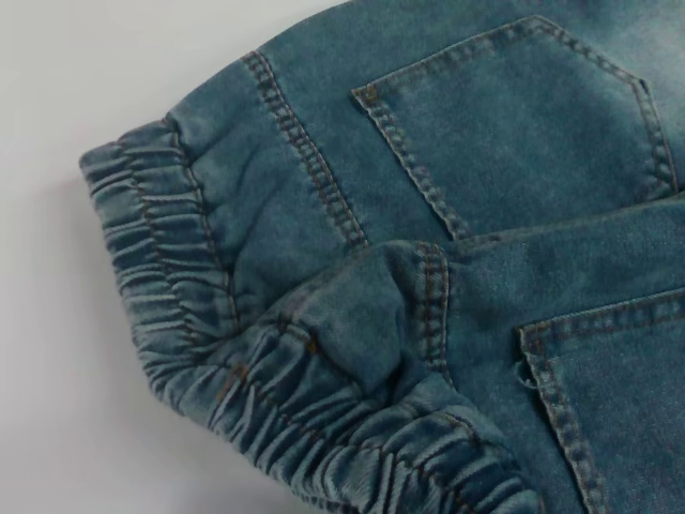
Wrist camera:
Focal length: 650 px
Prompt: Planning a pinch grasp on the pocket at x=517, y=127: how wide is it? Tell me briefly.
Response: Roughly 14.1 centimetres.

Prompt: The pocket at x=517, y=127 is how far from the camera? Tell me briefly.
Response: About 34.1 centimetres from the camera.

